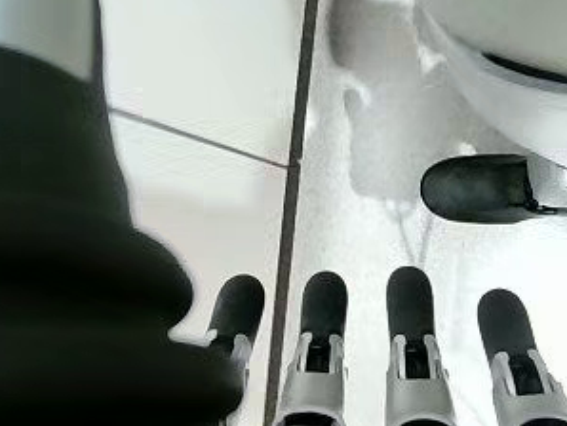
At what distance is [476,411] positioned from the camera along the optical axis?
1.844 ft

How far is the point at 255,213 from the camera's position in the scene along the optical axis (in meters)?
0.481

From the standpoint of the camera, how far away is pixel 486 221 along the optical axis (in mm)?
546

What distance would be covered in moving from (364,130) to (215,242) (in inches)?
10.20

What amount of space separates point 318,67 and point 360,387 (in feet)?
1.174

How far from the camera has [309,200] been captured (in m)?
0.628

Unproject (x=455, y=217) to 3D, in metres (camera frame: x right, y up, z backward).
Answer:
(0.174, -0.005, -0.555)

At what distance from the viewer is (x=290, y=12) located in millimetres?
504

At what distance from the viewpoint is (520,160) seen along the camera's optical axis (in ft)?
1.714

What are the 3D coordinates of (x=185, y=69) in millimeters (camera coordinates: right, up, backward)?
(-63, 92, -368)

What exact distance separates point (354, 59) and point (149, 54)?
33.6 centimetres

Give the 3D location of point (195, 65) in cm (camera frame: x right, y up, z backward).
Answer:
(-5.8, 9.7, -37.8)

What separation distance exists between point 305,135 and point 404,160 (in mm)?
116

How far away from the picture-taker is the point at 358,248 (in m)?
0.609

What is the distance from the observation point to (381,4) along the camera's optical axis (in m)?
0.613

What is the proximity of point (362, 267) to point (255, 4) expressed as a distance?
0.969 ft

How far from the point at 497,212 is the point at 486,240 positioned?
49mm

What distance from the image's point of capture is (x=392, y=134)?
0.603 metres
